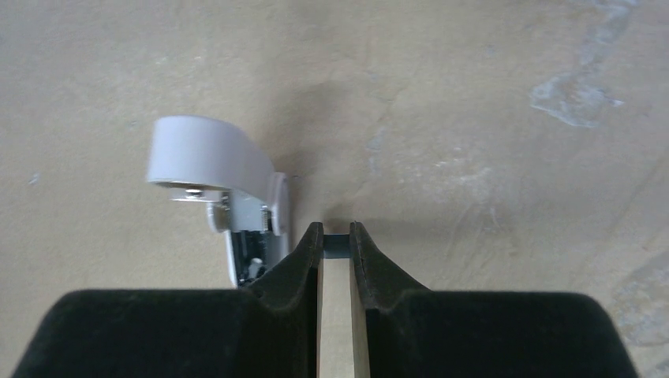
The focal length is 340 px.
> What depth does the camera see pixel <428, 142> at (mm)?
Its depth is about 144 millimeters.
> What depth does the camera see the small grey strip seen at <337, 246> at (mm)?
Its depth is about 147 millimeters.
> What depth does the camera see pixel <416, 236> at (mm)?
Its depth is about 160 millimeters.
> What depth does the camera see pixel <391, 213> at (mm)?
Its depth is about 156 millimeters.
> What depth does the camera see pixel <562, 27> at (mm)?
Its depth is about 127 millimeters.
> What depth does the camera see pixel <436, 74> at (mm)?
Its depth is about 134 millimeters.
